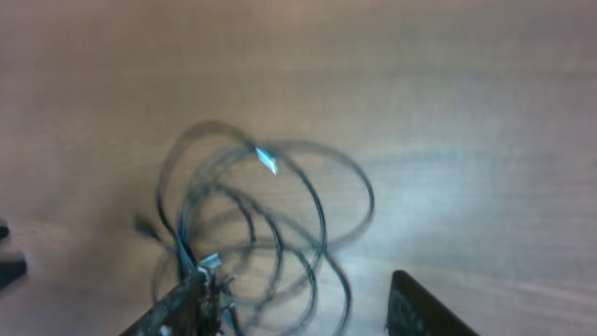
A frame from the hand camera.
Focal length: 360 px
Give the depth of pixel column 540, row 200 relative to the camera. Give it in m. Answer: Roughly 0.329 m.
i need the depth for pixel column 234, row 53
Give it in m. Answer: Depth: 0.467 m.
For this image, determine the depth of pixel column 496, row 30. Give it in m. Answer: Pixel column 496, row 30 sits about 0.375 m away.
